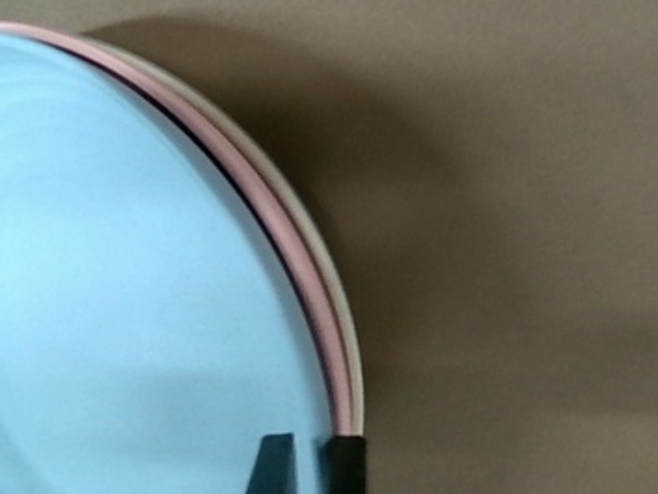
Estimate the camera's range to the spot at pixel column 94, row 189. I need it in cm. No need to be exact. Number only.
18
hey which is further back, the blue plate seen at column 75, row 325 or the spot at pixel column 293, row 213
blue plate seen at column 75, row 325
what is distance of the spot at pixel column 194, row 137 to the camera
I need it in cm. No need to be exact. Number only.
15
